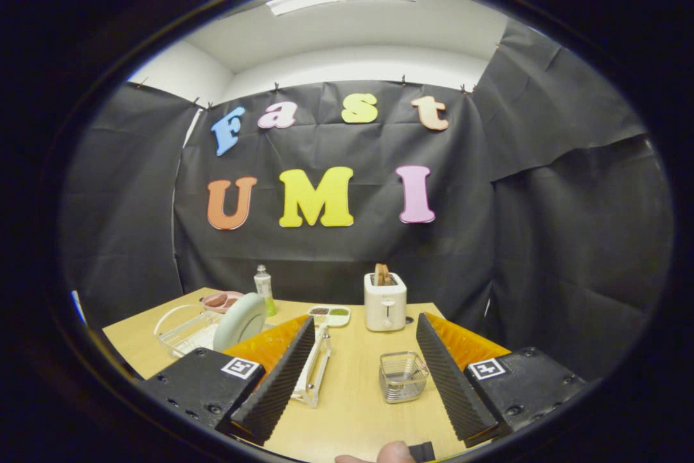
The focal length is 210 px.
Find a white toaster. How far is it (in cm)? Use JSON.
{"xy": [385, 298], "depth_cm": 57.9}
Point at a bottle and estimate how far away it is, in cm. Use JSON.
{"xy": [263, 278], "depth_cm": 66.6}
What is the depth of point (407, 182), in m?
0.94
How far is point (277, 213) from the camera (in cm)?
90.7
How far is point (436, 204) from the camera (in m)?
0.95
